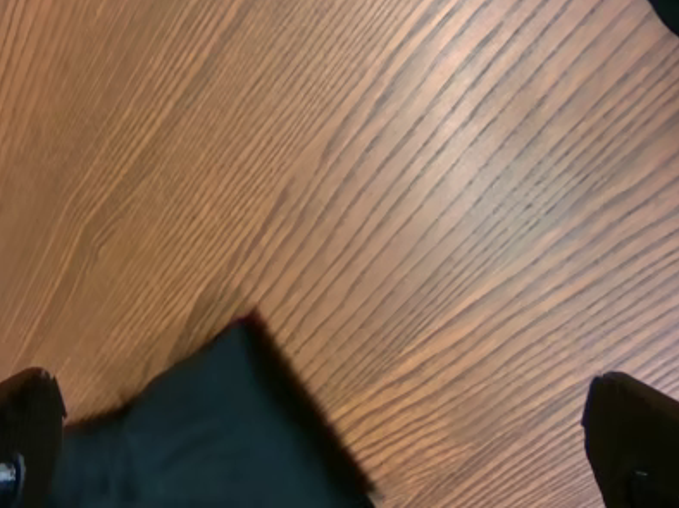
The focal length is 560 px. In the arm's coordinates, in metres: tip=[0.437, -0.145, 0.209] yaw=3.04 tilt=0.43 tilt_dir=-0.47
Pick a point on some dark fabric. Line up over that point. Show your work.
Dark fabric: pixel (218, 439)
Spot straight below the gripper: (489, 157)
Offset right in the image ≈ -0.177 m
Offset up in the image ≈ -0.229 m
Image right, in the arm's axes = (cos(yaw), sin(yaw)) = (cos(3.04), sin(3.04)) = (-0.995, 0.101)
Image up, in the arm's axes = (-sin(yaw), cos(yaw)) = (-0.101, -0.995)
Move = offset right × image right + offset up × image up = -0.177 × (-0.995, 0.101) + (-0.229) × (-0.101, -0.995) = (0.199, 0.210) m
New position = tip + move = (0.437, -0.145) + (0.199, 0.210) = (0.636, 0.065) m
Distance to move = √(0.199² + 0.210²) = 0.289 m
Lined up already (within 0.02 m)? 0.289 ≥ 0.02, so no
